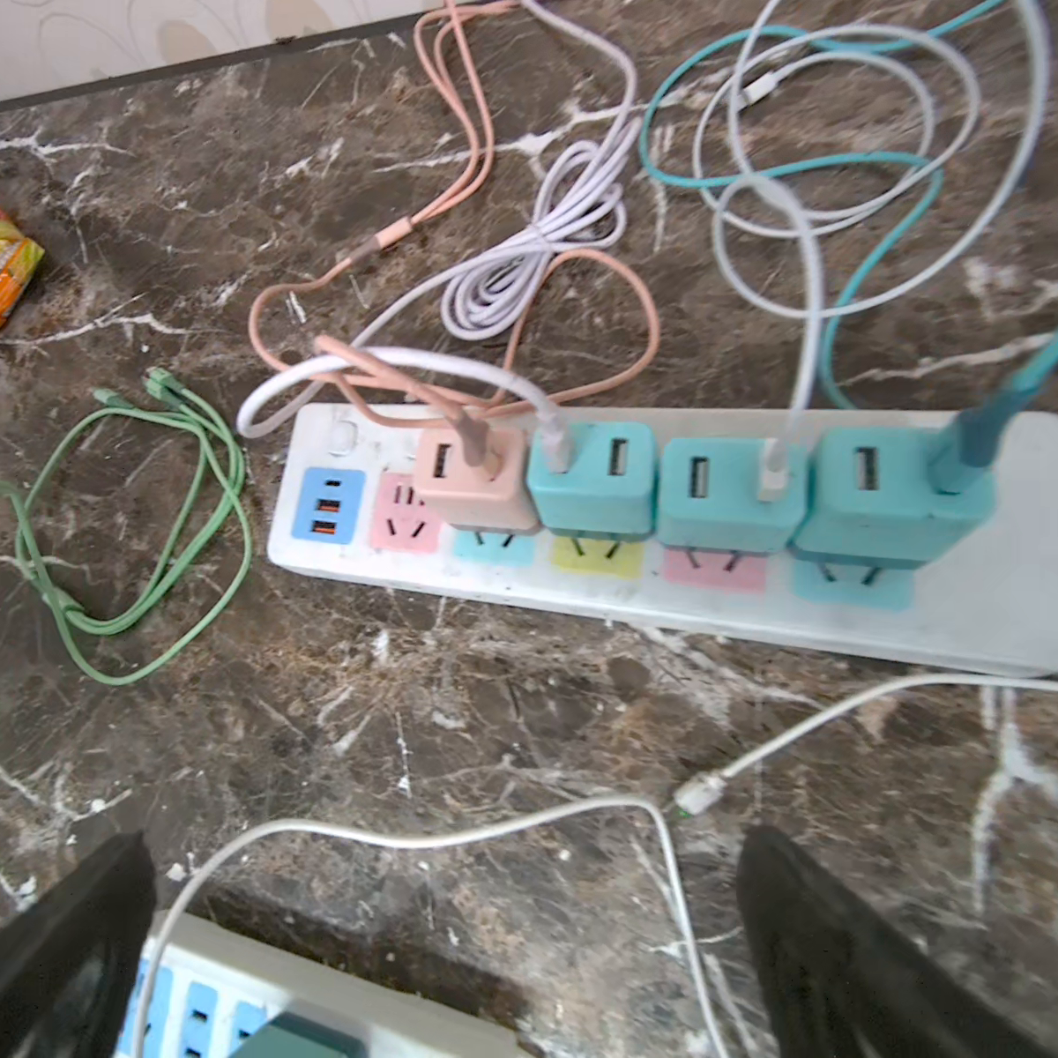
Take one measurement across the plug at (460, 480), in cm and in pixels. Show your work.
Physical size: about 4.0 cm
Edge pixels: (412, 480), (524, 480)
Size in pixels = 524 - 412 = 112 px
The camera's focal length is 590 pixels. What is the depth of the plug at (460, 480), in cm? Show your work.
Depth = focal length * physical size / size in pixels = 590 * 4.0 / 112 = 21.1 cm
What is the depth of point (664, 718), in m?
0.235
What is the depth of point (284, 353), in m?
0.353
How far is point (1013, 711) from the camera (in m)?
0.199
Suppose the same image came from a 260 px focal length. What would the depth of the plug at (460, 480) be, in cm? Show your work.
Depth = focal length * physical size / size in pixels = 260 * 4.0 / 112 = 9.3 cm
